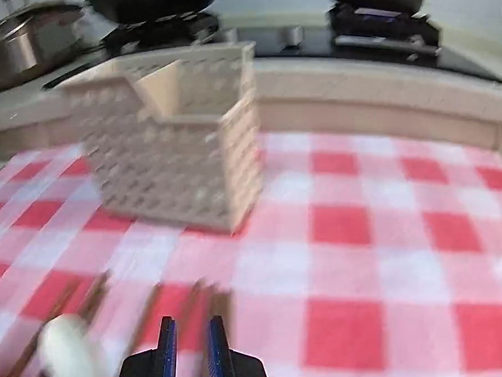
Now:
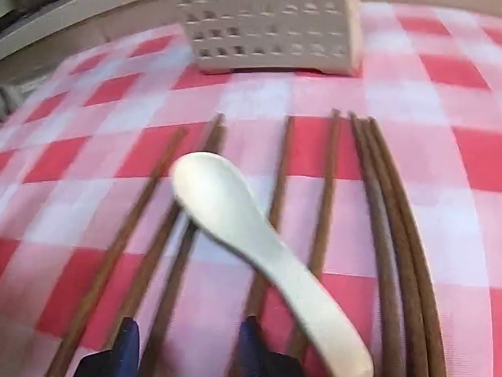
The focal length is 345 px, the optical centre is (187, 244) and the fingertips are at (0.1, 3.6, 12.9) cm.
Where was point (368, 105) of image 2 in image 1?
[234, 272]
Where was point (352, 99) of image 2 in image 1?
[220, 265]
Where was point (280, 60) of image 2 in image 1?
[171, 215]
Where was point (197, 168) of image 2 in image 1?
[60, 341]
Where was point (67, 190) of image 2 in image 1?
out of view
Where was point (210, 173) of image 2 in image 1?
[68, 347]
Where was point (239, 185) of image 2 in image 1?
[91, 359]
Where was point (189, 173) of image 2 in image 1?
[54, 343]
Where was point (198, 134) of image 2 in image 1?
[85, 290]
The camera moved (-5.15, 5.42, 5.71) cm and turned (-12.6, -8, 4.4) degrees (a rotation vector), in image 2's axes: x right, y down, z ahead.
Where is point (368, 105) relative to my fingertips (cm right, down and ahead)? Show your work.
In image 1: (234, 272)
Lens distortion: too large to triangulate
Estimated depth ≈ 19.7 cm
Right of the camera ≈ 12.3 cm
Down from the camera ≈ -9.4 cm
Offset = (right, down, depth) - fingertips = (12.3, -9.4, 19.7) - (0.1, 3.6, 12.9) = (12.2, -13.0, 6.8) cm
Between the fingers? no
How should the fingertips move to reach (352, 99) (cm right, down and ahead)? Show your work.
In image 1: (220, 265)
Lens distortion: too large to triangulate
Estimated depth ≈ 20.5 cm
Right of the camera ≈ 11.5 cm
Down from the camera ≈ -10.1 cm
Offset = (right, down, depth) - fingertips = (11.5, -10.1, 20.5) - (0.1, 3.6, 12.9) = (11.4, -13.7, 7.6) cm
Between the fingers? no
